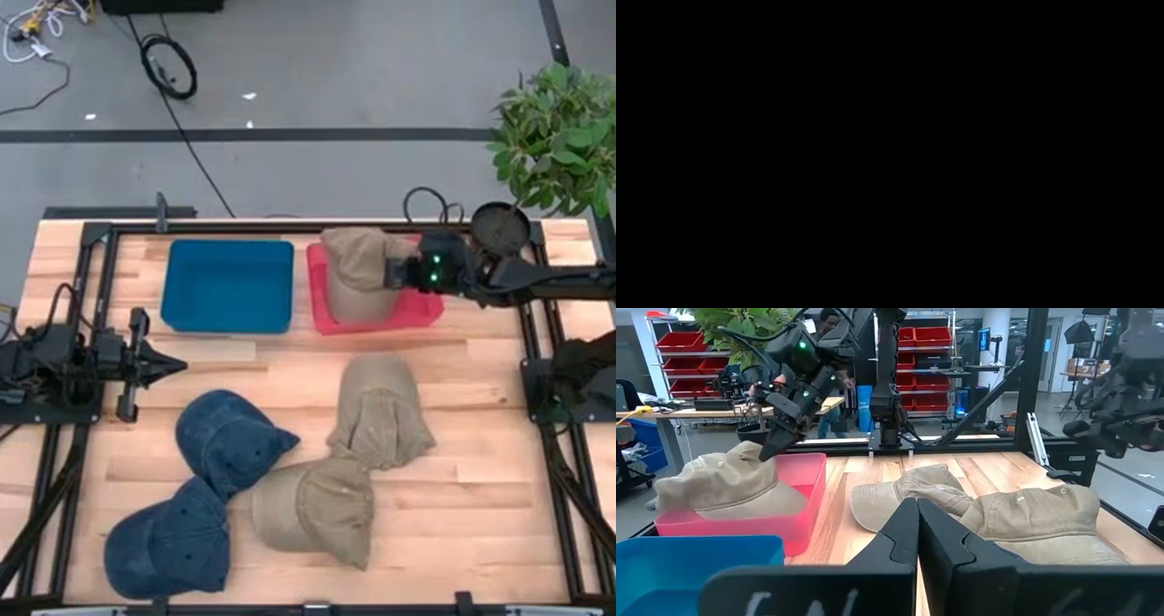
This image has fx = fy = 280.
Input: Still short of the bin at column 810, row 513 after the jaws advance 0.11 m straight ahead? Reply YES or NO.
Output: YES
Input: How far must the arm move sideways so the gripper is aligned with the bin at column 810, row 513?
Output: Left by 0.127 m
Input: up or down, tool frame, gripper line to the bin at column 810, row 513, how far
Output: Down by 0.144 m
